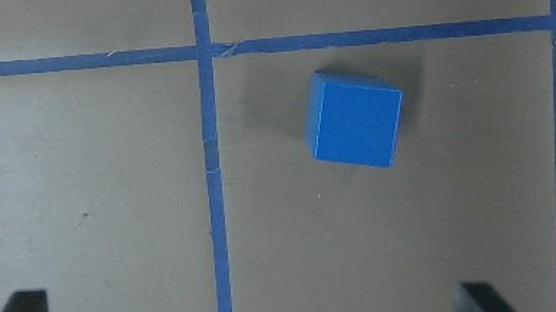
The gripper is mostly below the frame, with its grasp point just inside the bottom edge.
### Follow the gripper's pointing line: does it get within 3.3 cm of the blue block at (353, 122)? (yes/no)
No.

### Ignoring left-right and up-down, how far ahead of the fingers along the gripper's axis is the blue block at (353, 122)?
242 mm.

